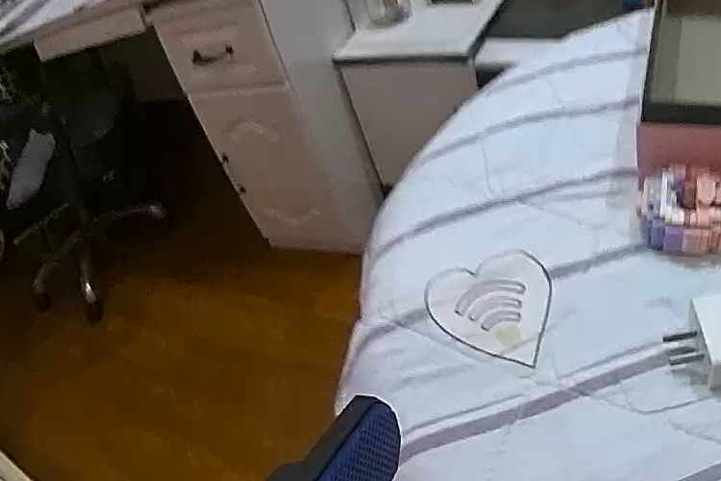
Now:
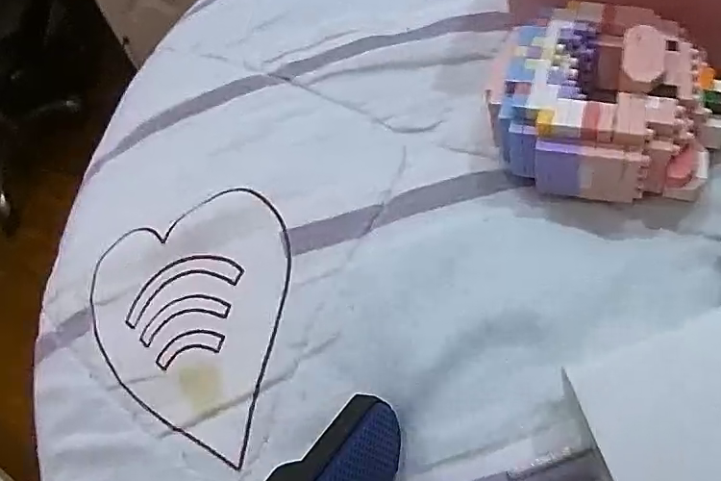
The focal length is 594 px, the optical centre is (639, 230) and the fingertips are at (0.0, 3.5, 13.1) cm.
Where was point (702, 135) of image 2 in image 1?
out of view
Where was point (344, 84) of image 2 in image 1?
[556, 204]
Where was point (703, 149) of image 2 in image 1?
out of view
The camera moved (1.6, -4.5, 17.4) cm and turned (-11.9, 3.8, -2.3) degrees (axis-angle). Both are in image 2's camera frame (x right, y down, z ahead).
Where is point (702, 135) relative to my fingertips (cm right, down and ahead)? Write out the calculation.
Same point in image 1: out of view, so can't triangulate
Estimated depth ≈ 13.7 cm
Right of the camera = (x - centre x) * depth / focal length = (702 - 639) * 13.7 / 594 = 1.5 cm
Down from the camera = (y - centre y) * depth / focal length = (135 - 230) * 13.7 / 594 = -2.2 cm
From the fingertips = (right, down, depth) - fingertips = (1.5, -2.2, 13.7) - (0.0, 3.5, 13.1) = (1.5, -5.7, 0.6) cm
Is that point where the fingertips would close? no
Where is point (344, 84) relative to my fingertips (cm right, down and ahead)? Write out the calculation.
Same point in image 1: (556, 204)
Lens distortion: too large to triangulate
Estimated depth ≈ 14.9 cm
Right of the camera ≈ -8.3 cm
Down from the camera ≈ -4.1 cm
From the fingertips = (right, down, depth) - fingertips = (-8.3, -4.1, 14.9) - (0.0, 3.5, 13.1) = (-8.3, -7.6, 1.8) cm
Is that point where the fingertips would close? no
